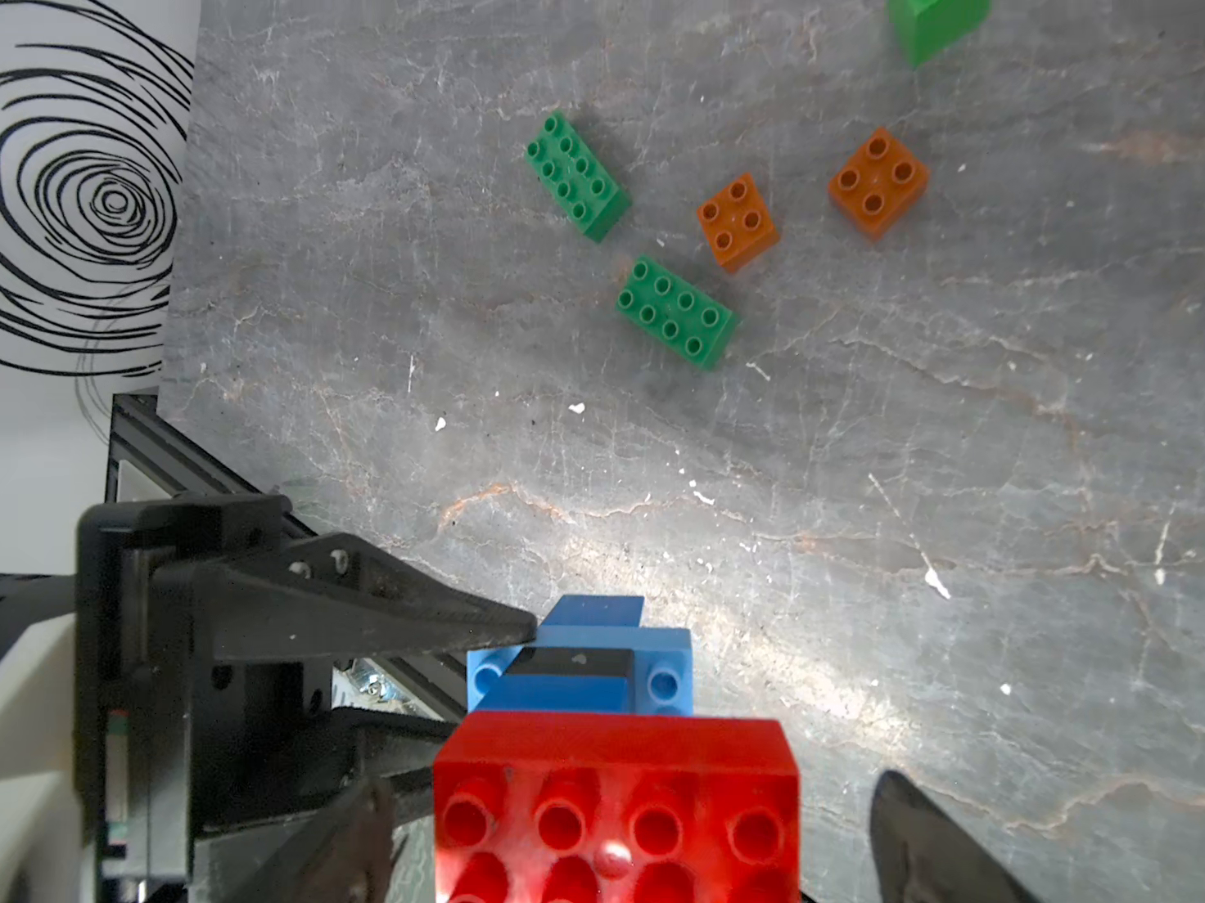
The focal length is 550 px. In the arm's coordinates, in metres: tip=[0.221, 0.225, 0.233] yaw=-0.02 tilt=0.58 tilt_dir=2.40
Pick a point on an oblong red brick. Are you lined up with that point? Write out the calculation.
Oblong red brick: pixel (617, 837)
Spot straight below the gripper: (634, 798)
Error right in the image ≈ -0.002 m
Error up in the image ≈ -0.006 m
Image right, in the arm's axes = (cos(yaw), sin(yaw)) = (cos(-0.02), sin(-0.02)) = (1.000, -0.020)
Image up, in the arm's axes = (-sin(yaw), cos(yaw)) = (0.020, 1.000)
Move = error right × image right + error up × image up = -0.002 × (1.000, -0.020) + (-0.006) × (0.020, 1.000) = (-0.002, -0.006) m
New position = tip + move = (0.221, 0.225) + (-0.002, -0.006) = (0.219, 0.219) m
Distance to move = √((-0.002)² + (-0.006)²) = 0.006 m
Lined up (within 0.02 m)? 0.006 < 0.02, so yes
